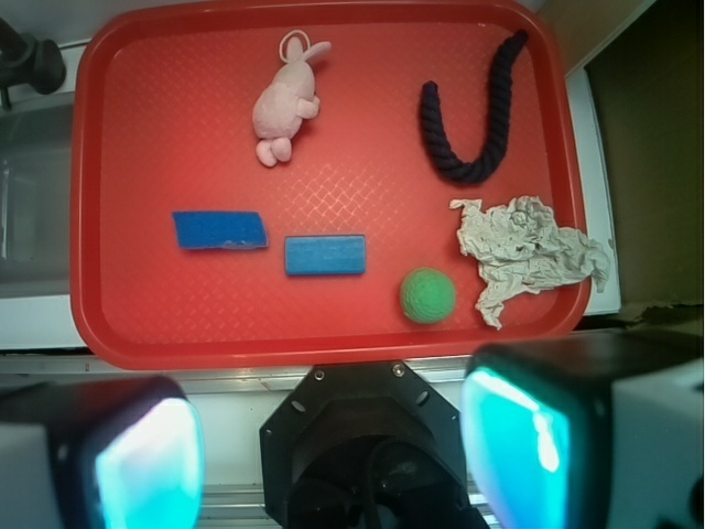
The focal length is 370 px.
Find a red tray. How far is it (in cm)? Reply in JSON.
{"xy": [142, 332], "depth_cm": 28.1}
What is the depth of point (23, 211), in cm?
29.4
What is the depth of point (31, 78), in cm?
27.8
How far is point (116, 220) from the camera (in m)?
0.285
